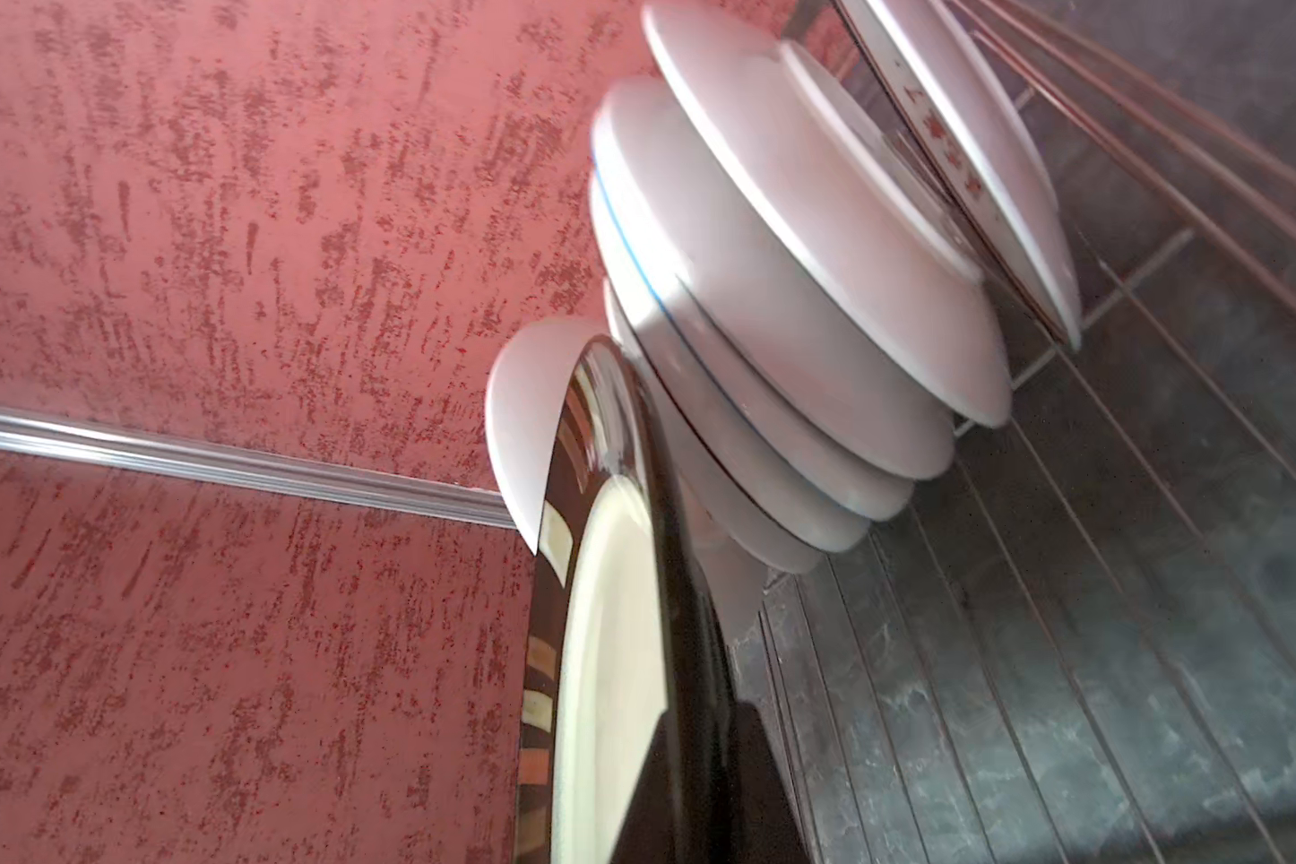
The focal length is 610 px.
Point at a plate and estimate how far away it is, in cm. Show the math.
Pixel: (927, 315)
Edge pixels: (661, 1), (1007, 416)
Span in the image = √((1007 - 661)² + (416 - 1)²) = 540 px
True span ≈ 17.3 cm
Depth = focal length × true span / span in the image = 610 × 17.3 / 540 = 19.5 cm
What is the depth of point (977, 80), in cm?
16.5
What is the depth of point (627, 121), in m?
0.204
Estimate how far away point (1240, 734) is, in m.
0.191
